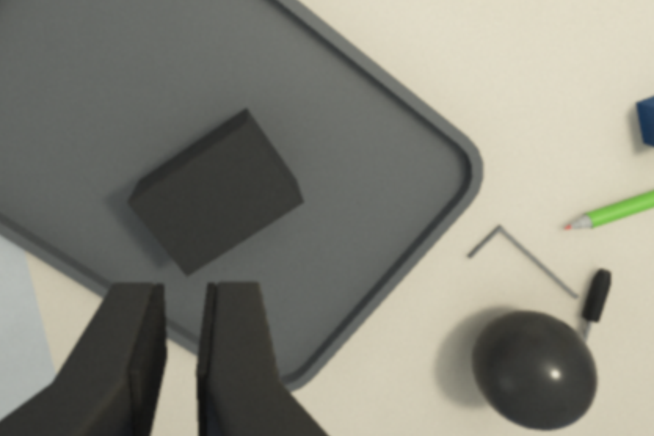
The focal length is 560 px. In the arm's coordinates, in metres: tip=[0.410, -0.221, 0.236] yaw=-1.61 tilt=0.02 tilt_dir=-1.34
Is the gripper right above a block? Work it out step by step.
Block: at (215, 193)
Going straight down, the gripper lands at: (221, 95)
Gap right in the image ~ -0.003 m
Gap up in the image ~ -0.043 m
Image right, in the arm's axes = (cos(yaw), sin(yaw)) = (cos(-1.61), sin(-1.61)) = (-0.039, -0.999)
Image up, in the arm's axes = (-sin(yaw), cos(yaw)) = (0.999, -0.039)
Move = gap right * image right + gap up * image up = -0.003 * (-0.039, -0.999) + (-0.043) * (0.999, -0.039) = (-0.043, 0.005) m
Goal = tip + move = (0.410, -0.221) + (-0.043, 0.005) = (0.367, -0.216) m
Length of the move = sqrt((-0.043)**2 + 0.005**2) = 0.043 m
Lined up (within 0.02 m)? 0.043 >= 0.02, so no
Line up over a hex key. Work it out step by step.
Hex key: at (526, 253)
Going straight down, the gripper lands at: (221, 95)
Gap right in the image ~ 0.182 m
Gap up in the image ~ -0.098 m
Image right, in the arm's axes = (cos(yaw), sin(yaw)) = (cos(-1.61), sin(-1.61)) = (-0.039, -0.999)
Image up, in the arm's axes = (-sin(yaw), cos(yaw)) = (0.999, -0.039)
Move = gap right * image right + gap up * image up = 0.182 * (-0.039, -0.999) + (-0.098) * (0.999, -0.039) = (-0.105, -0.178) m
Goal = tip + move = (0.410, -0.221) + (-0.105, -0.178) = (0.305, -0.399) m
Length of the move = sqrt((-0.105)**2 + (-0.178)**2) = 0.207 m
Lined up to begin with (within 0.02 m)? 0.207 >= 0.02, so no
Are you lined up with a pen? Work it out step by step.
Pen: at (617, 210)
Going straight down, the gripper lands at: (221, 95)
Gap right in the image ~ 0.230 m
Gap up in the image ~ -0.068 m
Image right, in the arm's axes = (cos(yaw), sin(yaw)) = (cos(-1.61), sin(-1.61)) = (-0.039, -0.999)
Image up, in the arm's axes = (-sin(yaw), cos(yaw)) = (0.999, -0.039)
Move = gap right * image right + gap up * image up = 0.230 * (-0.039, -0.999) + (-0.068) * (0.999, -0.039) = (-0.077, -0.227) m
Goal = tip + move = (0.410, -0.221) + (-0.077, -0.227) = (0.333, -0.448) m
Length of the move = sqrt((-0.077)**2 + (-0.227)**2) = 0.240 m
Lined up (within 0.02 m)? 0.240 >= 0.02, so no
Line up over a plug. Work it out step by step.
Plug: at (596, 300)
Going straight down, the gripper lands at: (221, 95)
Gap right in the image ~ 0.227 m
Gap up in the image ~ -0.126 m
Image right, in the arm's axes = (cos(yaw), sin(yaw)) = (cos(-1.61), sin(-1.61)) = (-0.039, -0.999)
Image up, in the arm's axes = (-sin(yaw), cos(yaw)) = (0.999, -0.039)
Move = gap right * image right + gap up * image up = 0.227 * (-0.039, -0.999) + (-0.126) * (0.999, -0.039) = (-0.135, -0.222) m
Goal = tip + move = (0.410, -0.221) + (-0.135, -0.222) = (0.275, -0.443) m
Length of the move = sqrt((-0.135)**2 + (-0.222)**2) = 0.260 m
Lined up to begin with (within 0.02 m)? 0.260 >= 0.02, so no
